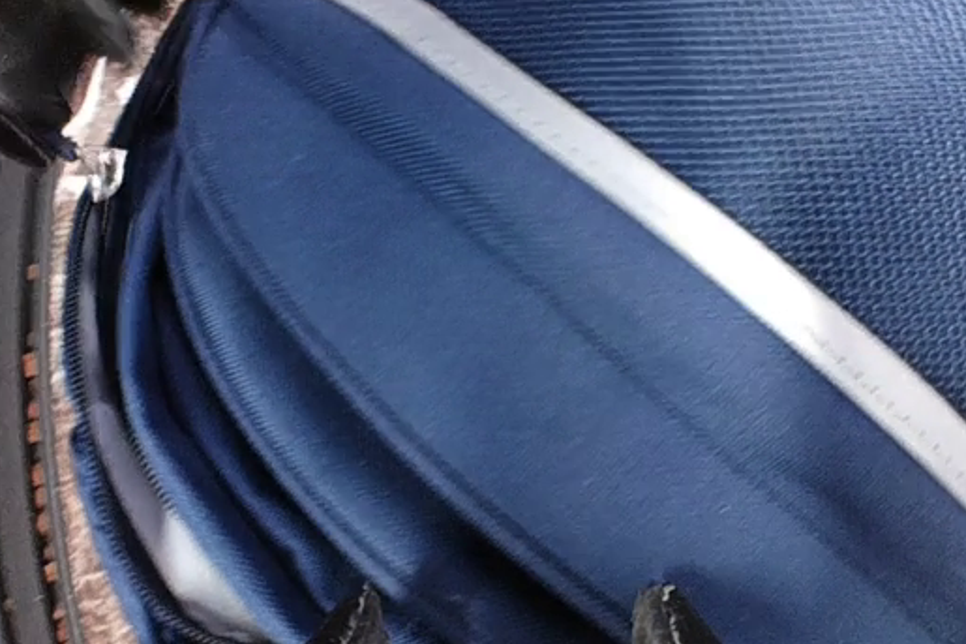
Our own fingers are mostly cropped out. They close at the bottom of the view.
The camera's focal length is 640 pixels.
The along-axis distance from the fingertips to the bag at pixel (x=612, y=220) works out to 3cm.
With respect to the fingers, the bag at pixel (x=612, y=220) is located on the right.
